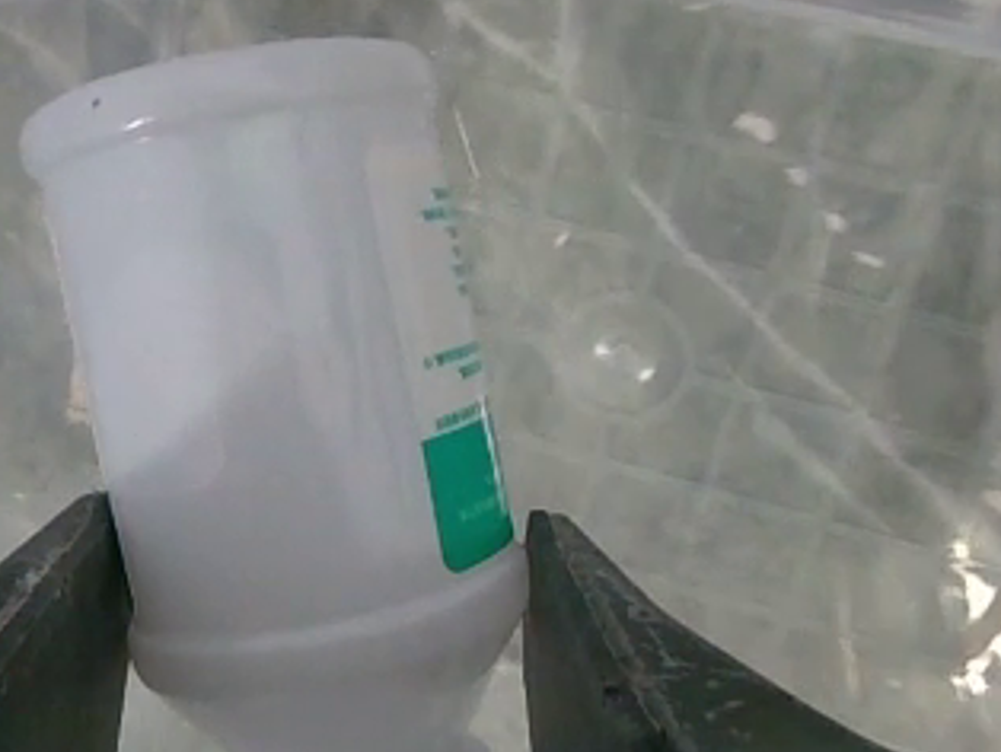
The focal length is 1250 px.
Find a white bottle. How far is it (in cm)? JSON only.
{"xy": [247, 205], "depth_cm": 12.0}
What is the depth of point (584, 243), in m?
0.23
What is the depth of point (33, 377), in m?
0.27
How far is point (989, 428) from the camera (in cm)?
22.2
